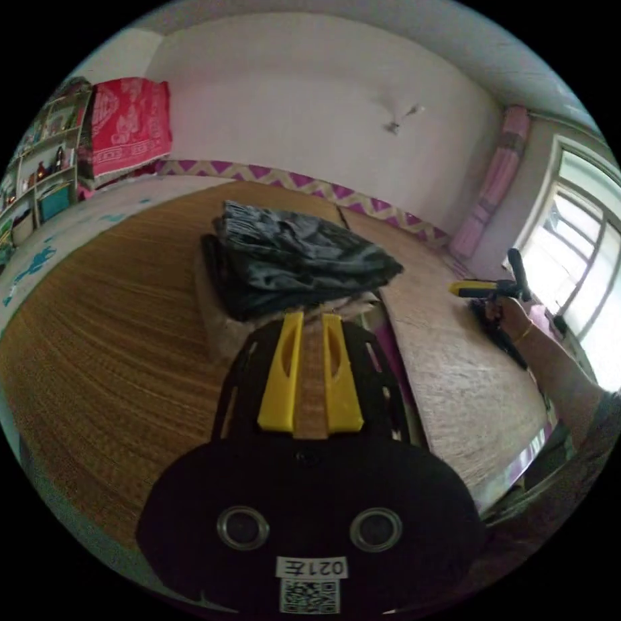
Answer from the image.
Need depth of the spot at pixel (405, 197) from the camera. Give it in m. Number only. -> 1.927
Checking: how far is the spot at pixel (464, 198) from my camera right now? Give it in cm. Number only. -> 176.4
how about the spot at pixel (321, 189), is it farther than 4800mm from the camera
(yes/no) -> no
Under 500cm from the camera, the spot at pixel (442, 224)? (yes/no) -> yes
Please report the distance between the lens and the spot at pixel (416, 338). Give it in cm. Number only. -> 61.3
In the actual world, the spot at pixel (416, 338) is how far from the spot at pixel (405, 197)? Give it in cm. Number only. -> 215.5
